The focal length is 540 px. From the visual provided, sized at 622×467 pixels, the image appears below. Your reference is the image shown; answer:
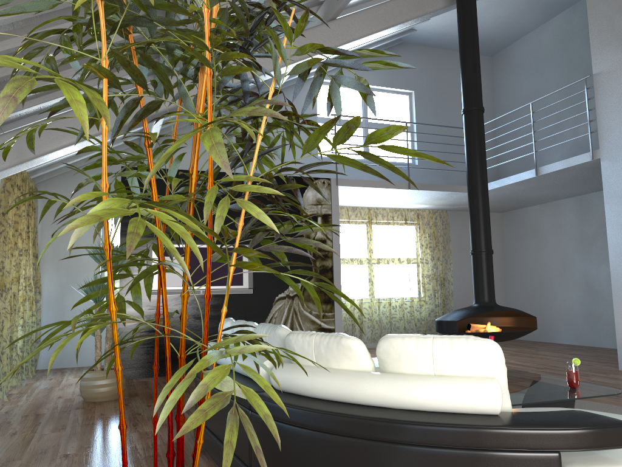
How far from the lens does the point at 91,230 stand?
8074 mm

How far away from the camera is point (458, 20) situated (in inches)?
248

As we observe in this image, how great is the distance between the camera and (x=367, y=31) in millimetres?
6354

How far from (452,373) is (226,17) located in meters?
1.41

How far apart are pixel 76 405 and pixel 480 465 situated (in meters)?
4.24

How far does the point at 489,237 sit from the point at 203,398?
518cm

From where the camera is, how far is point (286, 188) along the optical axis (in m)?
1.29

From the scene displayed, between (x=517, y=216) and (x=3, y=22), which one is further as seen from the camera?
(x=517, y=216)

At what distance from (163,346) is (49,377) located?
1.54 metres

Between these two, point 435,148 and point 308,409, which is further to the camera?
point 435,148

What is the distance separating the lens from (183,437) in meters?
1.38

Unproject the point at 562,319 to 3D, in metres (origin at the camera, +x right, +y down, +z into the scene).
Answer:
(4.38, 1.49, 9.37)

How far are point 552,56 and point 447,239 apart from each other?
768cm

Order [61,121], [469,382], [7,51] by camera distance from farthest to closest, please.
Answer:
1. [61,121]
2. [7,51]
3. [469,382]

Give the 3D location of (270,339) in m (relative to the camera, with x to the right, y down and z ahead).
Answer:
(-0.20, 0.53, 2.70)

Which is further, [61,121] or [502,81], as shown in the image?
[502,81]

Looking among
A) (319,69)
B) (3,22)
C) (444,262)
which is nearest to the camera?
(319,69)

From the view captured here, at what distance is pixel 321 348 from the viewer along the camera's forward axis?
225 cm

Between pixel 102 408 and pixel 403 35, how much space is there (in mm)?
8076

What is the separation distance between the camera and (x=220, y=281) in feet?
22.8

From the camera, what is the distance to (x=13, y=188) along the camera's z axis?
15143 mm

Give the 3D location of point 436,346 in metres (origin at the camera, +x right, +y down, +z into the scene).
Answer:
(0.46, 0.41, 1.98)

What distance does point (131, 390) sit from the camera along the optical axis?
18.5 feet
